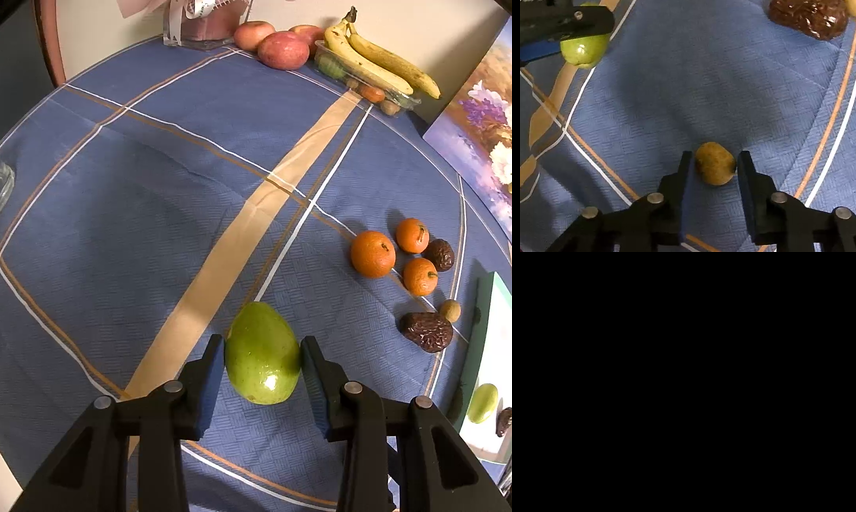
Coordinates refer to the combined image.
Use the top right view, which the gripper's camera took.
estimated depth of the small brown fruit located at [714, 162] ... 11.6 centimetres
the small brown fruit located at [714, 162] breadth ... 2.6 centimetres
